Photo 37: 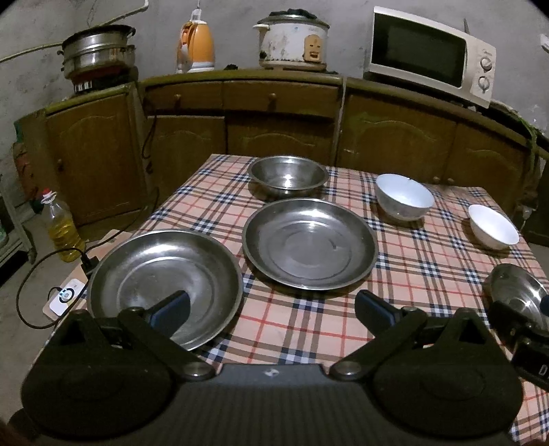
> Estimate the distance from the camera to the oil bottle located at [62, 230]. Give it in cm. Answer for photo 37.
About 83.6 cm
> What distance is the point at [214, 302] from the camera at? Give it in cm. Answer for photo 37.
About 30.8 cm
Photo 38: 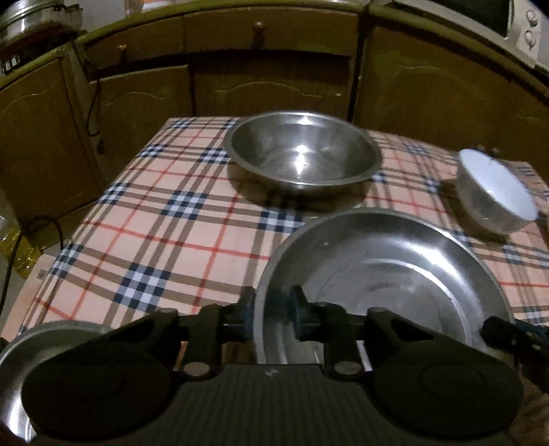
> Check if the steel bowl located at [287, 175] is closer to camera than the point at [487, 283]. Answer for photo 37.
No
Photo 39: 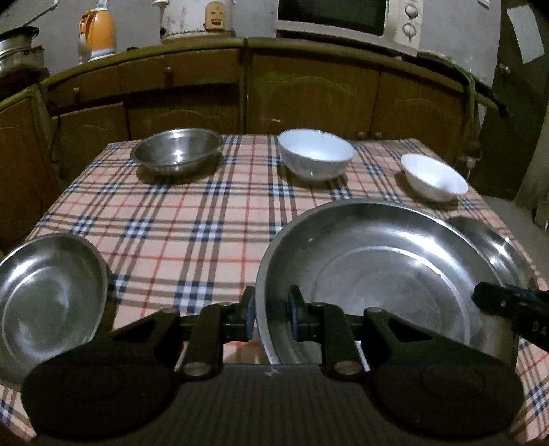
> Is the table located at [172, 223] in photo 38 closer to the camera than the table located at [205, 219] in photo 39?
Yes
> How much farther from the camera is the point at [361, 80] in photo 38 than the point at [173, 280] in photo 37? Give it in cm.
11.3 cm
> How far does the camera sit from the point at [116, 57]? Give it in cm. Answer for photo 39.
About 51.2 cm
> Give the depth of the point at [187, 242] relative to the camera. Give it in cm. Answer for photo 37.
About 37.2 cm
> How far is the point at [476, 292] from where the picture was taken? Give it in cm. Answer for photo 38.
About 16.2 cm
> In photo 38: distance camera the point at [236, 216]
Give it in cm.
About 23.8 cm
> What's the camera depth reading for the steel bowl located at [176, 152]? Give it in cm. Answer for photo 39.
About 44.7 cm
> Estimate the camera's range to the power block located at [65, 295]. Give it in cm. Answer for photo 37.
About 39.7 cm
